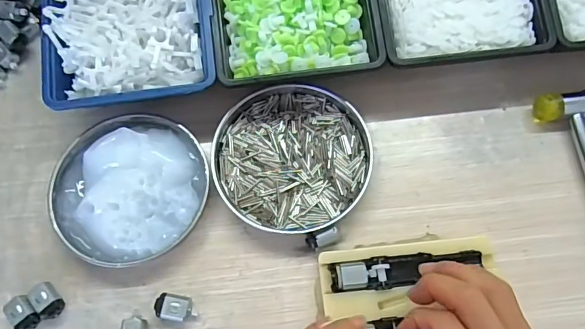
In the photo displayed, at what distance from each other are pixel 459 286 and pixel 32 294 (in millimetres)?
324

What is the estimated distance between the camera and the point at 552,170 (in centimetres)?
39.6

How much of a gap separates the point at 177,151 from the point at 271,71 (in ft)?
0.356

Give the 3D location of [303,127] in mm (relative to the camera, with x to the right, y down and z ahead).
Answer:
(10, -34, 404)

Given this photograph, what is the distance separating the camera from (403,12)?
0.394m

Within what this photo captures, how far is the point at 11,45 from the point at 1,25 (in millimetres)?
21

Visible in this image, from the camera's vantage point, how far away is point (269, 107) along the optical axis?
410 mm

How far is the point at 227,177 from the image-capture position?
0.387 m

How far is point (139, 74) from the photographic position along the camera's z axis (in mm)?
380

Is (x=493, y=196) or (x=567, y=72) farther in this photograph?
(x=567, y=72)

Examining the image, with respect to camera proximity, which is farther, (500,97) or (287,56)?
(500,97)

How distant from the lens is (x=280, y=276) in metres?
0.372

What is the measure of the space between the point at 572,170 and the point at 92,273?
0.422 m

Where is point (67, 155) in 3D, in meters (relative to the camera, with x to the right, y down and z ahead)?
(-0.197, -0.008, 0.388)

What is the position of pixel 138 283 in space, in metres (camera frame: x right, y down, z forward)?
(-0.128, 0.098, 0.368)

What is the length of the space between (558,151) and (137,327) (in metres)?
0.390

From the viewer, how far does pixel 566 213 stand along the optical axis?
0.381 metres

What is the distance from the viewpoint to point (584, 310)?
1.175 feet

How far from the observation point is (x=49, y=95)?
372 millimetres

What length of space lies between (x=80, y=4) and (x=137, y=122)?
0.112 m
